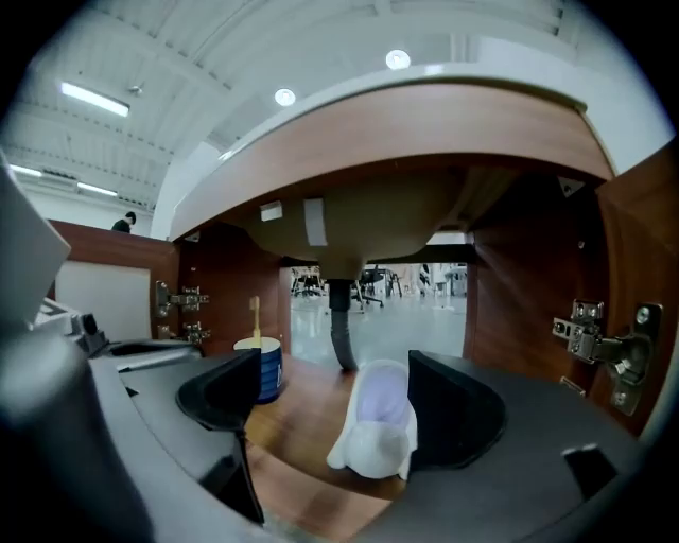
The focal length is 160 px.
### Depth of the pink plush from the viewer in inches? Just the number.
not found

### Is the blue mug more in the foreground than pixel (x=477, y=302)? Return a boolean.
true

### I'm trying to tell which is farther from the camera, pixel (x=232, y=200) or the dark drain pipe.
dark drain pipe

